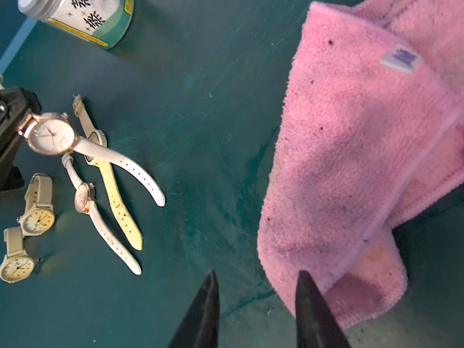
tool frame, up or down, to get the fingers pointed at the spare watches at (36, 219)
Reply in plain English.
In the gripper's frame, pointing straight at the spare watches at (36, 219) requires the gripper to move down.
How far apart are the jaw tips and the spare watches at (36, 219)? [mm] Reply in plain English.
The Euclidean distance from the gripper fingertips to the spare watches at (36, 219) is 348mm.
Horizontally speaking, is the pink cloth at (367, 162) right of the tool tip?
Yes
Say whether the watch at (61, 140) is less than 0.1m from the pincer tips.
No
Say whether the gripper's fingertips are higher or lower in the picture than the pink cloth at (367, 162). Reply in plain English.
The gripper's fingertips are lower in the picture.
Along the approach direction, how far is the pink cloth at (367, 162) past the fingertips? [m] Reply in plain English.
The forward distance from the fingertips along the approach axis to the pink cloth at (367, 162) is 0.051m.
